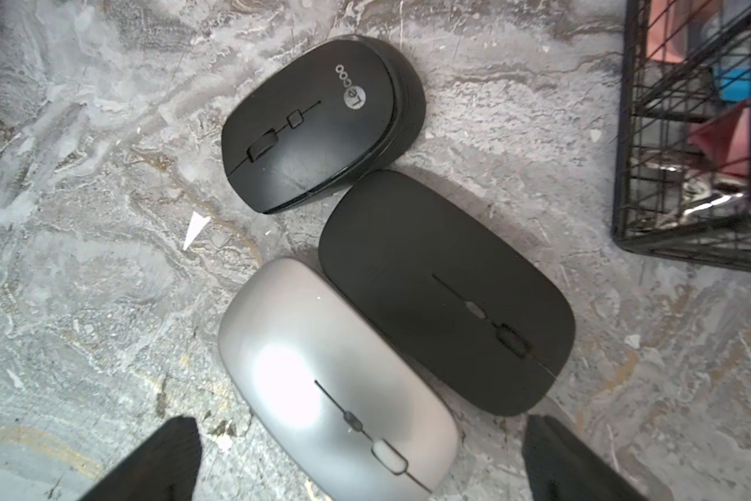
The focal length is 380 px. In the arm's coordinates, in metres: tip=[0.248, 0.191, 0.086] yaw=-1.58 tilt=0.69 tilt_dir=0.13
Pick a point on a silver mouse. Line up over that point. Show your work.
Silver mouse: pixel (337, 390)
Going straight down, the gripper lands at: (382, 391)
Offset right in the picture ≈ -0.017 m
Offset up in the picture ≈ 0.000 m
Picture right, in the arm's axes = (cos(yaw), sin(yaw)) = (cos(-1.58), sin(-1.58)) = (-0.009, -1.000)
Picture up, in the arm's axes = (-sin(yaw), cos(yaw)) = (1.000, -0.009)
Move = offset right · picture right + offset up · picture up = -0.017 · (-0.009, -1.000) + 0.000 · (1.000, -0.009) = (0.000, 0.017) m
New position = tip + move = (0.248, 0.191) + (0.000, 0.017) = (0.248, 0.208) m
Distance to move = √(0.000² + 0.017²) = 0.017 m
Already lined up (within 0.02 m)? 0.017 < 0.02, so yes
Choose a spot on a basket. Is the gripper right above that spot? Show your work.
Basket: pixel (722, 253)
Going straight down, the gripper lands at: (382, 391)
Offset right in the picture ≈ 0.144 m
Offset up in the picture ≈ 0.051 m
Picture right, in the arm's axes = (cos(yaw), sin(yaw)) = (cos(-1.58), sin(-1.58)) = (-0.009, -1.000)
Picture up, in the arm's axes = (-sin(yaw), cos(yaw)) = (1.000, -0.009)
Move = offset right · picture right + offset up · picture up = 0.144 · (-0.009, -1.000) + 0.051 · (1.000, -0.009) = (0.050, -0.144) m
New position = tip + move = (0.248, 0.191) + (0.050, -0.144) = (0.298, 0.047) m
Distance to move = √(0.050² + (-0.144)²) = 0.152 m
Lined up (within 0.02 m)? 0.152 ≥ 0.02, so no
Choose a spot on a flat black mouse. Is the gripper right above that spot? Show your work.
Flat black mouse: pixel (448, 291)
Going straight down, the gripper lands at: (382, 391)
Offset right in the picture ≈ 0.027 m
Offset up in the picture ≈ 0.035 m
Picture right, in the arm's axes = (cos(yaw), sin(yaw)) = (cos(-1.58), sin(-1.58)) = (-0.009, -1.000)
Picture up, in the arm's axes = (-sin(yaw), cos(yaw)) = (1.000, -0.009)
Move = offset right · picture right + offset up · picture up = 0.027 · (-0.009, -1.000) + 0.035 · (1.000, -0.009) = (0.035, -0.027) m
New position = tip + move = (0.248, 0.191) + (0.035, -0.027) = (0.283, 0.164) m
Distance to move = √(0.035² + (-0.027)²) = 0.044 m
Lined up (within 0.02 m)? 0.044 ≥ 0.02, so no
